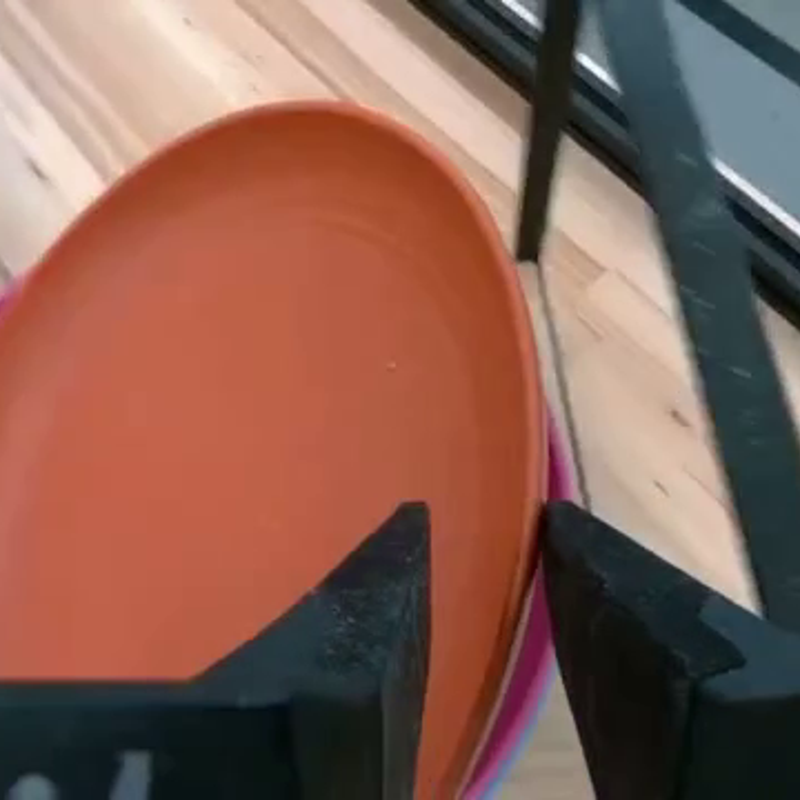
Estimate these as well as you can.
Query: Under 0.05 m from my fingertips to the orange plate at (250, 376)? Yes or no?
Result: No.
